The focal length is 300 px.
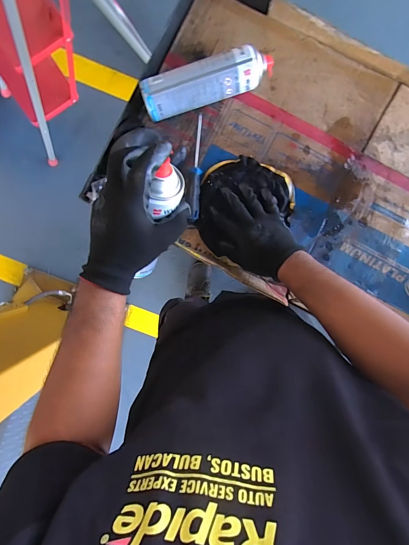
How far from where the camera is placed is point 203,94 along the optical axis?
0.513m

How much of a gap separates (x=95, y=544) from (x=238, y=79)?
591 mm

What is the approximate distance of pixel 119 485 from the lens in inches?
7.41

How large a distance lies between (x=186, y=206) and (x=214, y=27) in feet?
1.389

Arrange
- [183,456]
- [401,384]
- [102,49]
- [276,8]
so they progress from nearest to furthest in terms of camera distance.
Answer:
[183,456] → [401,384] → [276,8] → [102,49]

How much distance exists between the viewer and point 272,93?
0.557m

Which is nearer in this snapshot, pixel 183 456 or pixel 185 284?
pixel 183 456

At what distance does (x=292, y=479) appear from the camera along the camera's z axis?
0.184 meters

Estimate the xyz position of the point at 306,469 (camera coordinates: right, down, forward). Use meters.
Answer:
(0.064, 0.125, 0.191)

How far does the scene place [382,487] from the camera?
0.181m

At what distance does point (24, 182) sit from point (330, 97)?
58.35 inches

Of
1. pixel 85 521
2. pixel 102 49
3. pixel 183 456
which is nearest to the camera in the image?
pixel 85 521

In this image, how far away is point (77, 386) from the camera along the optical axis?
1.078ft

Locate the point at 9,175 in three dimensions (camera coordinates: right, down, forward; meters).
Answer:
(-0.969, -0.484, 1.499)

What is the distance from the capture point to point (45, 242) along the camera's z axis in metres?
1.583

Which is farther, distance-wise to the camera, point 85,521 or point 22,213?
point 22,213

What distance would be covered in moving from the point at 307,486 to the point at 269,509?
0.029 meters

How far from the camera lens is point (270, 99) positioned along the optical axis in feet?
1.832

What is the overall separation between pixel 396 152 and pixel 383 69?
0.485 ft

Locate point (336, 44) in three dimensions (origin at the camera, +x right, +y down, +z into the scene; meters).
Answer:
(0.236, -0.408, 0.540)

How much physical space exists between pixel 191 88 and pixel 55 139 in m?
1.193

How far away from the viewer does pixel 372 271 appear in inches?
22.25

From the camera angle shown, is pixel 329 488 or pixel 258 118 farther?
pixel 258 118
